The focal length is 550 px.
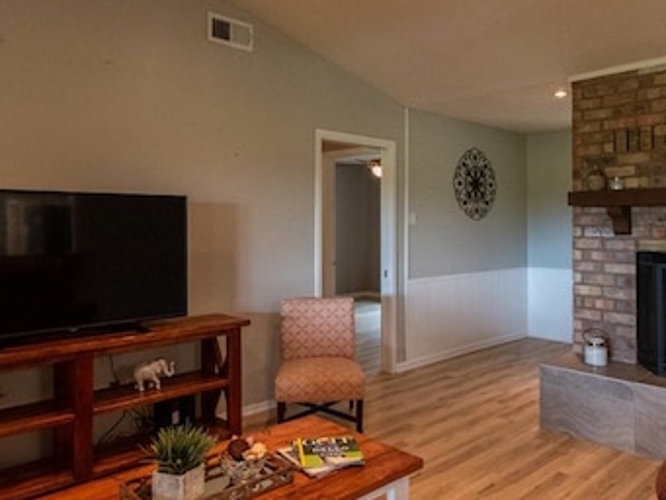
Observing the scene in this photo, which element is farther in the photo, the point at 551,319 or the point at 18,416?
the point at 551,319

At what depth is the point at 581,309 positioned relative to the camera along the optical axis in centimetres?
376

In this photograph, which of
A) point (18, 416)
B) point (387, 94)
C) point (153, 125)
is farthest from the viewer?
point (387, 94)

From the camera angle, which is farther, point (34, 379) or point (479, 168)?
point (479, 168)

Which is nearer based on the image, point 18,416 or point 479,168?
point 18,416

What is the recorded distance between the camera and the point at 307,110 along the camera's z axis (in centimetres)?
408

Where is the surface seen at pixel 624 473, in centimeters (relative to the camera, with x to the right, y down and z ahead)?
(158, 120, 292)

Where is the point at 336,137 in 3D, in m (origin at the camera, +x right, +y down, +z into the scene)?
(0.05, -0.90, 4.30)

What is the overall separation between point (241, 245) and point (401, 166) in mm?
1742

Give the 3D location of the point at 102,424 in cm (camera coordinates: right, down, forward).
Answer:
(-130, 99, 332)

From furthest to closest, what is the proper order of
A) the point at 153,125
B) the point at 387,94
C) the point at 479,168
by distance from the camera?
the point at 479,168, the point at 387,94, the point at 153,125

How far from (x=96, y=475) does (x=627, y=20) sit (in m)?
3.75

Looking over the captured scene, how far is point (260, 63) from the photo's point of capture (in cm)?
380

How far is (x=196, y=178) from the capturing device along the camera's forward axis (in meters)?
3.57

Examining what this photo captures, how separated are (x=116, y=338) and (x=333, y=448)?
1356mm

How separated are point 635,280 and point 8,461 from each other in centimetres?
377

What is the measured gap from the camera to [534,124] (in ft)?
18.0

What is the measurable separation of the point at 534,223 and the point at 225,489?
5.09 m

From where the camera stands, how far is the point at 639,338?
3.43m

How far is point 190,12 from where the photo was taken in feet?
11.4

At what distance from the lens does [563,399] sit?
3.43 m

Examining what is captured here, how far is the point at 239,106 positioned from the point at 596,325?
2862mm

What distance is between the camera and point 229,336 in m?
3.29
